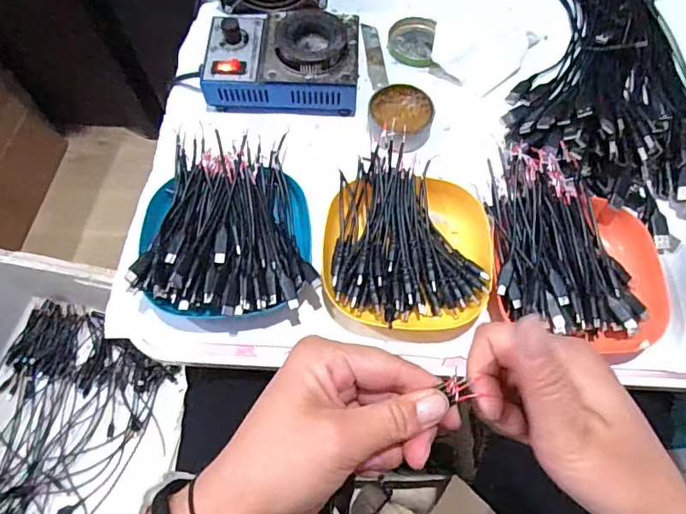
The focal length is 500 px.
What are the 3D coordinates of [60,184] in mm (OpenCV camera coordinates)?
(-603, -156, 1077)

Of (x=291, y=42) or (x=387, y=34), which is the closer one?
(x=291, y=42)

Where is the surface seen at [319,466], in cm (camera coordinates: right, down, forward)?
(-1.0, 9.2, 21.6)

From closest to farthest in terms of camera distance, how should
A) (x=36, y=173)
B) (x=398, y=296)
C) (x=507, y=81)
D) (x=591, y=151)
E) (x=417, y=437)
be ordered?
(x=417, y=437) < (x=398, y=296) < (x=591, y=151) < (x=507, y=81) < (x=36, y=173)

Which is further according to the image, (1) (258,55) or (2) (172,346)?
(1) (258,55)

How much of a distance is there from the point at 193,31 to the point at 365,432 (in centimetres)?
50.3

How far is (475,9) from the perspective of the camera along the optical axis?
552mm

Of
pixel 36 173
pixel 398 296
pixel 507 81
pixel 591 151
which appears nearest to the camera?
pixel 398 296

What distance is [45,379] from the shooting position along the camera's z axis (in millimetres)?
881

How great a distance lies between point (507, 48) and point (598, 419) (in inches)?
17.06

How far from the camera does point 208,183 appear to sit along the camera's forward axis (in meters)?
0.426

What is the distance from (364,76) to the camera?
0.529m

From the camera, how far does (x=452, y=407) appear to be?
9.77 inches

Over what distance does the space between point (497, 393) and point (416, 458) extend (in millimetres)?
52

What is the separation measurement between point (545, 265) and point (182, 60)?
16.85 inches

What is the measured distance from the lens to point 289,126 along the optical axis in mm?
475

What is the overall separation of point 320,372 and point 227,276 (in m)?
0.176

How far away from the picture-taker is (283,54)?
1.571ft

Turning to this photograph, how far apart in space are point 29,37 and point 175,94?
2.105ft

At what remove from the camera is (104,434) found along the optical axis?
847mm

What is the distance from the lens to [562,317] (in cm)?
37.9

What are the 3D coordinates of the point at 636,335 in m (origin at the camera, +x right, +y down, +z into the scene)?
(0.236, 0.063, 0.394)

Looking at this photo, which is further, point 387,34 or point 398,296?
point 387,34
